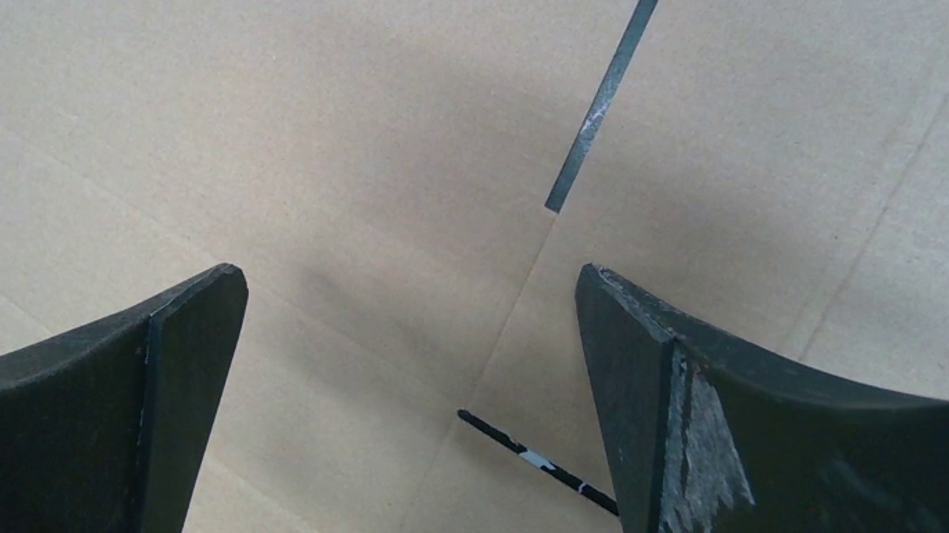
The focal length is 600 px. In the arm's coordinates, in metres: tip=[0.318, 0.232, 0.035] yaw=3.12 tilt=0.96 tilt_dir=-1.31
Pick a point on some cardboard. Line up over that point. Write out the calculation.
Cardboard: pixel (263, 66)
Where the gripper would land: (434, 273)
Offset right in the image ≈ -0.055 m
Offset up in the image ≈ 0.063 m
Image right, in the arm's axes = (cos(yaw), sin(yaw)) = (cos(3.12), sin(3.12)) = (-1.000, 0.022)
Image up, in the arm's axes = (-sin(yaw), cos(yaw)) = (-0.022, -1.000)
Move = offset right × image right + offset up × image up = -0.055 × (-1.000, 0.022) + 0.063 × (-0.022, -1.000) = (0.054, -0.064) m
New position = tip + move = (0.318, 0.232) + (0.054, -0.064) = (0.372, 0.168) m
Distance to move = √(0.054² + (-0.064)²) = 0.084 m
Lined up to begin with (within 0.02 m)? 0.084 ≥ 0.02, so no
